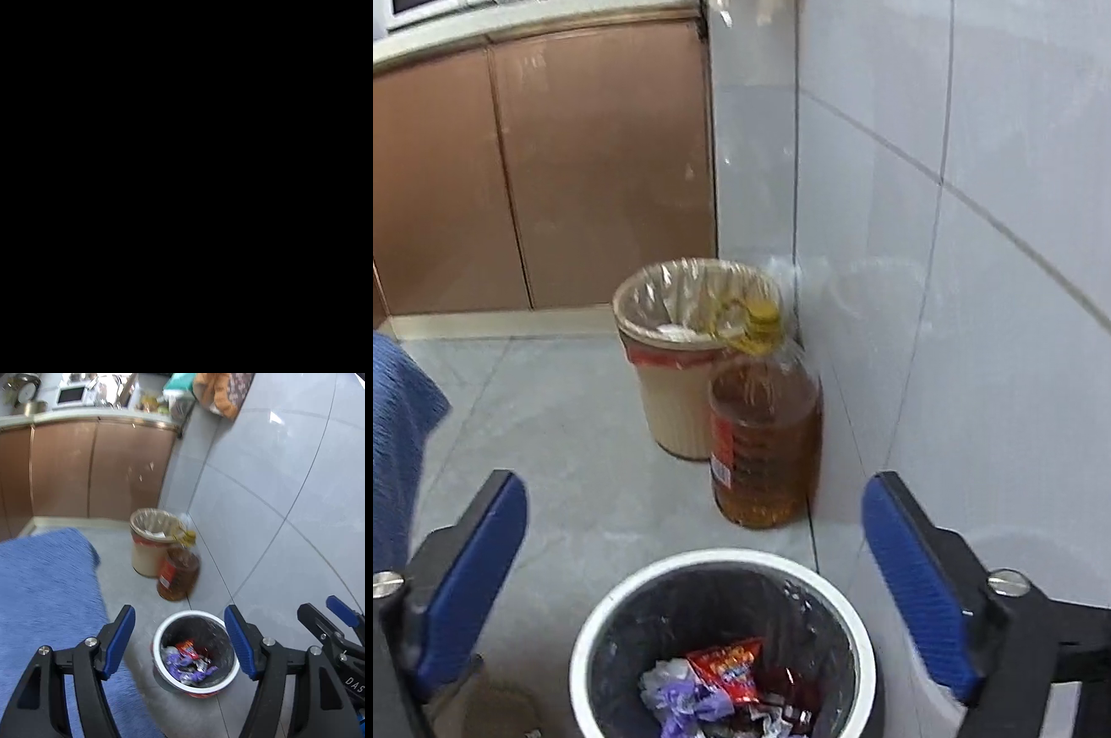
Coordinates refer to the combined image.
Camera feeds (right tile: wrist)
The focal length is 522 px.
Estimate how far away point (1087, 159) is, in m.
0.142
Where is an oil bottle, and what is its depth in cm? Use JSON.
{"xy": [762, 439], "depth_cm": 68.7}
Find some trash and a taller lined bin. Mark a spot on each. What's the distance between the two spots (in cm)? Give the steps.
Trash: pixel (724, 717), depth ≈ 42.2 cm
Taller lined bin: pixel (678, 363), depth ≈ 77.6 cm
Offset in the image plane ≈ 34.9 cm
Depth offset = 77.6 − 42.2 = 35.4 cm
Straight-line distance = √(offset in the image plane² + depth offset²) = √(34.9² + 35.4²) = 49.7 cm
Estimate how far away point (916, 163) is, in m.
0.323
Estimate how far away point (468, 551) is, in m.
0.079
